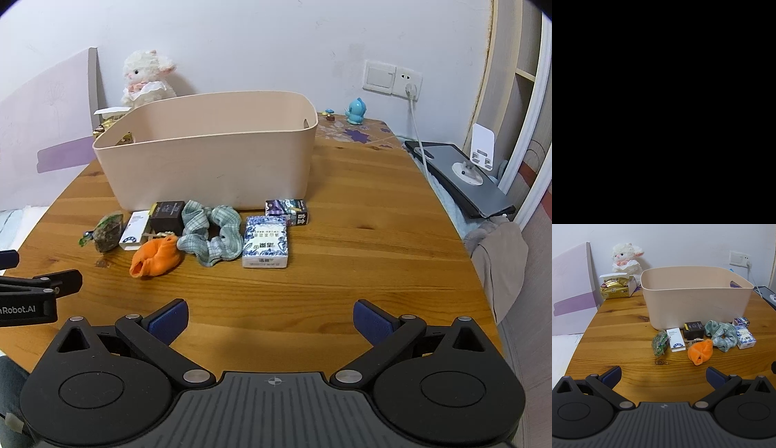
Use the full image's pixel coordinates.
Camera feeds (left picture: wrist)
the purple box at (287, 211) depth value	30.1 cm.
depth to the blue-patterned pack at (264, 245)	26.4 cm.
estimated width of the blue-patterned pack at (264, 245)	4.6 cm.
